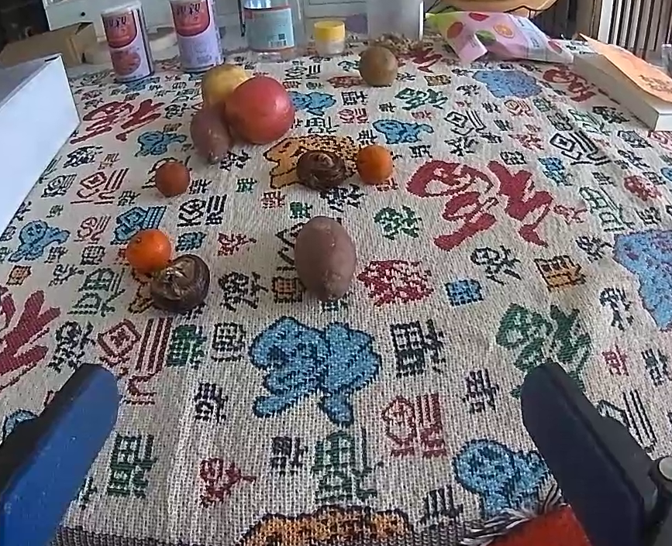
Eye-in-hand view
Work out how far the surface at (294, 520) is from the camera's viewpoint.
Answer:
~203 mm
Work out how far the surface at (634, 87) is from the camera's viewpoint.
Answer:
~483 mm
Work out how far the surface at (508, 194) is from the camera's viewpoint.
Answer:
~379 mm
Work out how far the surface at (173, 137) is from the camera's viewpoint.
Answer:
~485 mm
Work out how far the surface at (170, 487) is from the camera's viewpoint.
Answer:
~213 mm
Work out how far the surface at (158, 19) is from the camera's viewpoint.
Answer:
~2568 mm
